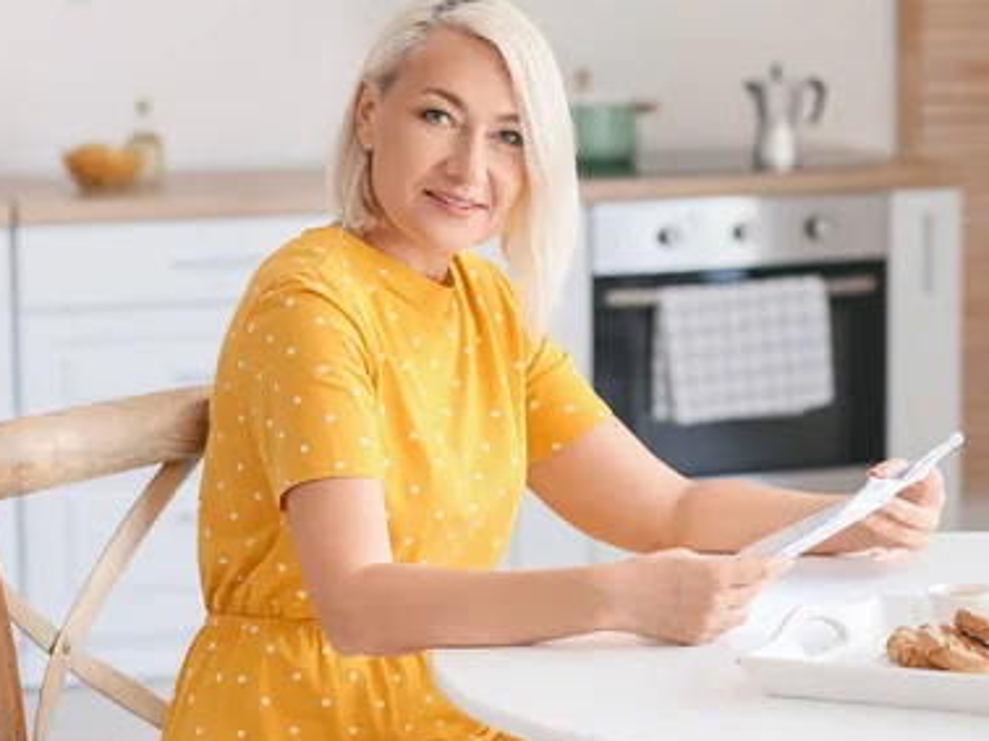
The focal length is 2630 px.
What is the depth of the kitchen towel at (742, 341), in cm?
479.7
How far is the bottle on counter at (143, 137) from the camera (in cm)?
475.4
